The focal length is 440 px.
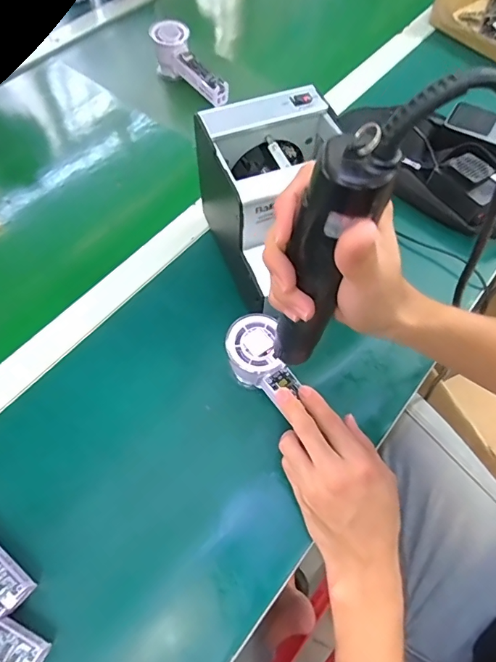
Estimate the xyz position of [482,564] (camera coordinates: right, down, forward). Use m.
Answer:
(0.273, 0.271, 0.515)

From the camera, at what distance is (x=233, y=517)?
39.4 centimetres

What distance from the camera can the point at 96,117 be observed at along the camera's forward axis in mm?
666

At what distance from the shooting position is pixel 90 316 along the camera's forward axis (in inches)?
20.24

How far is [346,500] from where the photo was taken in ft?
1.12

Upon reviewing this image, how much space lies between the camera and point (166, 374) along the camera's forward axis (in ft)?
1.48

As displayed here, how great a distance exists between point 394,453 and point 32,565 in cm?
44.6

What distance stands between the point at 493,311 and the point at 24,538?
674 millimetres

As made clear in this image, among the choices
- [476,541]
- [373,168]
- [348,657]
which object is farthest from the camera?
[476,541]

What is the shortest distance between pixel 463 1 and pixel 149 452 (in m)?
1.01

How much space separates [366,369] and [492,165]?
0.31m

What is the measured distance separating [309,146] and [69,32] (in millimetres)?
712

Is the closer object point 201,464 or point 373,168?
point 373,168

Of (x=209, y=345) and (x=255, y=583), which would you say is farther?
(x=209, y=345)

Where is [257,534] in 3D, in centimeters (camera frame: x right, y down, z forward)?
(0.9, 17.7, 38.5)

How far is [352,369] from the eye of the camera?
0.45 meters

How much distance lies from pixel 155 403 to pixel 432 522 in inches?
15.00

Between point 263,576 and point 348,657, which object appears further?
point 263,576

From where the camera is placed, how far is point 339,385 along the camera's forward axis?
45.3cm

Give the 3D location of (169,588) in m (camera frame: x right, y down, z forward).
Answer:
(-0.065, 0.212, 0.366)

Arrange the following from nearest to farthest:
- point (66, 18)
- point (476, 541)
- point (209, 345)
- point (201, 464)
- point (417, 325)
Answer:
point (417, 325) < point (201, 464) < point (209, 345) < point (476, 541) < point (66, 18)

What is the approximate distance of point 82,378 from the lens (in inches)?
17.59

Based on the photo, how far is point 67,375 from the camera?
0.45 metres
